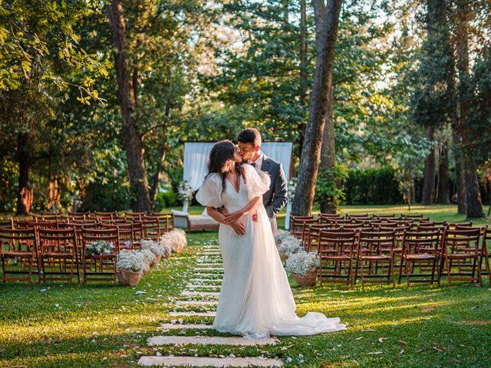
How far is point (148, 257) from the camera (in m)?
11.48
